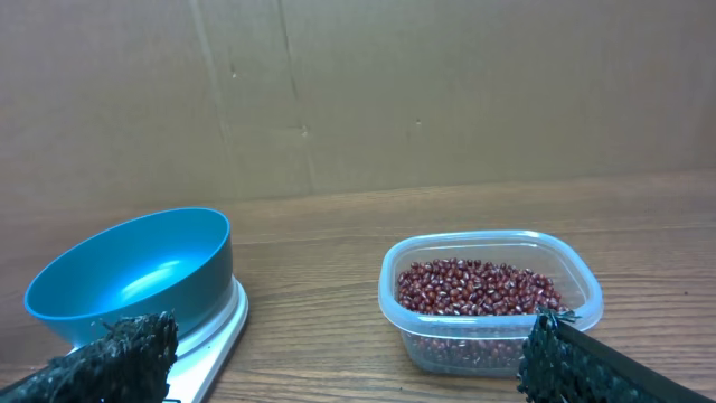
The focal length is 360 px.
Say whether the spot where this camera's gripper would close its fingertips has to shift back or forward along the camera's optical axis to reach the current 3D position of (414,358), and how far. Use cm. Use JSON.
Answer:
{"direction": "forward", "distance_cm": 19.7}

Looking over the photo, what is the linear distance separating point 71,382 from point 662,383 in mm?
100

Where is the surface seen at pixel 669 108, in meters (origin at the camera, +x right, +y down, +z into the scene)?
(0.463, -0.135, 0.529)

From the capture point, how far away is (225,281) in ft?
1.096

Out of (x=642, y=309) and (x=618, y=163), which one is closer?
(x=642, y=309)

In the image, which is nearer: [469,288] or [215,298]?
[469,288]

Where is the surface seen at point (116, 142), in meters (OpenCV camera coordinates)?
(-0.437, -0.104, 0.661)

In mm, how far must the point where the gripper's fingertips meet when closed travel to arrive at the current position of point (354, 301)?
298

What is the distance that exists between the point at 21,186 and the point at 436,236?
0.847 metres

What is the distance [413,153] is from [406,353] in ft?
1.189

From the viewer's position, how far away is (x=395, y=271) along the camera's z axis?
32.4 cm

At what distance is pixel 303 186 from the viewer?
0.653 m

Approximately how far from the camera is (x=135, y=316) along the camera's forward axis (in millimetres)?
264

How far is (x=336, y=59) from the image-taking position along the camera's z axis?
1.836 feet

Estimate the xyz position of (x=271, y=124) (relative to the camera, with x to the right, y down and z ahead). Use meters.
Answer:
(-0.142, -0.126, 0.614)

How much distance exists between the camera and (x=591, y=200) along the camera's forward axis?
0.508 metres

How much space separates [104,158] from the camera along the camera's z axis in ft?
2.228

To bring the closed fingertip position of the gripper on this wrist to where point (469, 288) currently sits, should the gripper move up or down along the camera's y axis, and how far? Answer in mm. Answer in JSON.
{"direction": "down", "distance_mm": 39}

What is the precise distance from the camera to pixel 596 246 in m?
0.413

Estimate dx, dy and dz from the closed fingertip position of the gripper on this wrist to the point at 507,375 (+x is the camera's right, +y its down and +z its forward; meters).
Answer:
(0.116, 0.099, 0.180)

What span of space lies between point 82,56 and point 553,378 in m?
0.776

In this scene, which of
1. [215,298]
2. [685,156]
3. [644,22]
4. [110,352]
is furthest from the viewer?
[685,156]

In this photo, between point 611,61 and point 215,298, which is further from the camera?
point 611,61

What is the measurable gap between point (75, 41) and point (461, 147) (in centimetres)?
65.9

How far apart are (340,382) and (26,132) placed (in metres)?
0.767

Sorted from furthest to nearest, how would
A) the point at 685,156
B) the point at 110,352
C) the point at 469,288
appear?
the point at 685,156
the point at 469,288
the point at 110,352

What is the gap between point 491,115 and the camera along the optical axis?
566mm
